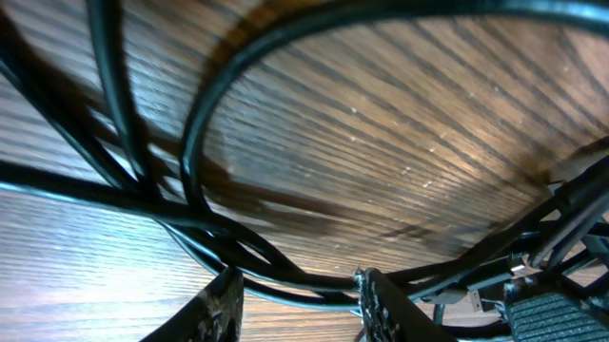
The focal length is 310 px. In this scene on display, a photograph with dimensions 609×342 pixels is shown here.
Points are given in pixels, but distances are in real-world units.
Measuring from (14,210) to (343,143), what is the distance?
89 millimetres

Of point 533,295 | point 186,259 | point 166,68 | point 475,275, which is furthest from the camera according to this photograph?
point 475,275

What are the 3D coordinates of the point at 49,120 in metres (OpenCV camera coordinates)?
(-0.053, -0.011, 0.063)

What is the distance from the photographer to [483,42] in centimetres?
6.9

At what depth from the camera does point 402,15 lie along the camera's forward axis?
6.2cm

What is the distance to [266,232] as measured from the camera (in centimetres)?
10.7

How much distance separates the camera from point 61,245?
0.307ft

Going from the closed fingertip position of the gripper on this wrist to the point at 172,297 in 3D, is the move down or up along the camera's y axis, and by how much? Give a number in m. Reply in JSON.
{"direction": "down", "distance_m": 0.020}

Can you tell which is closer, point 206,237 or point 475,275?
point 206,237

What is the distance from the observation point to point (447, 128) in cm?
8.7

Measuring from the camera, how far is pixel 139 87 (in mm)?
63

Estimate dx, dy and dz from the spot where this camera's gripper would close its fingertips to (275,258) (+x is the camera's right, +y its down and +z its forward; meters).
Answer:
(-0.009, -0.004, 0.010)

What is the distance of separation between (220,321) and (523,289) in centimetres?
8.5

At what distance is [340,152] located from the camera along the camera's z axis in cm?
8.6

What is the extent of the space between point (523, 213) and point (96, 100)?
155 millimetres

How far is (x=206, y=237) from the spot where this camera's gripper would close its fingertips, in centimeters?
3.2

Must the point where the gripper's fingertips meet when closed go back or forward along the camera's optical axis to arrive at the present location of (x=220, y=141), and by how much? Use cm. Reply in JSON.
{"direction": "back", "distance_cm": 1.9}

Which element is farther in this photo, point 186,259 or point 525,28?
point 186,259

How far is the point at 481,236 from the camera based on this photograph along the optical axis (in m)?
0.139

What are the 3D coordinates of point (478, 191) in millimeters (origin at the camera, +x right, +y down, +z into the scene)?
(63, 7, 112)

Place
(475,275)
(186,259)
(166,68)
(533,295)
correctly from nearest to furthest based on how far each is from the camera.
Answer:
1. (166,68)
2. (533,295)
3. (186,259)
4. (475,275)

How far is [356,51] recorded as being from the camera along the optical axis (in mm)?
66

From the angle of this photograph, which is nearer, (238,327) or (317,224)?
(238,327)

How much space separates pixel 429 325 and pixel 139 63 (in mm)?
76

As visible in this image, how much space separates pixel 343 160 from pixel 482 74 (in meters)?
0.041

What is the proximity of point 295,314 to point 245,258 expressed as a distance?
0.086 meters

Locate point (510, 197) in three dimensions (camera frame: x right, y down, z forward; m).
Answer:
(0.080, 0.010, 0.120)
